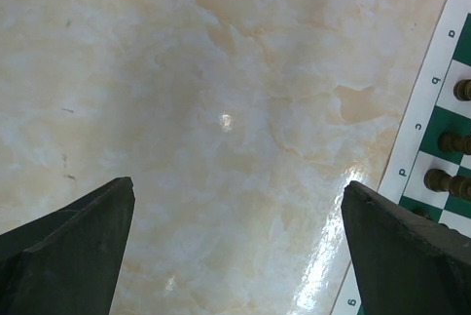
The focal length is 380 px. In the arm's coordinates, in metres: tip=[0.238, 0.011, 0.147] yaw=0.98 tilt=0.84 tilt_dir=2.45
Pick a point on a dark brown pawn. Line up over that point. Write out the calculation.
Dark brown pawn: at (468, 90)
Where the gripper would land: (217, 161)
Offset right in the image: about 0.184 m
Offset up in the image: about 0.051 m
Image right, in the arm's axes = (cos(yaw), sin(yaw)) = (cos(0.98), sin(0.98)) = (0.557, 0.830)
Image up, in the arm's axes = (-sin(yaw), cos(yaw)) = (-0.830, 0.557)
Move = offset right * image right + offset up * image up = 0.184 * (0.557, 0.830) + 0.051 * (-0.830, 0.557) = (0.060, 0.181) m
New position = tip + move = (0.238, 0.011) + (0.060, 0.181) = (0.298, 0.192) m
Distance to move = sqrt(0.060^2 + 0.181^2) = 0.191 m
Already lined up (within 0.02 m)? 0.191 >= 0.02, so no
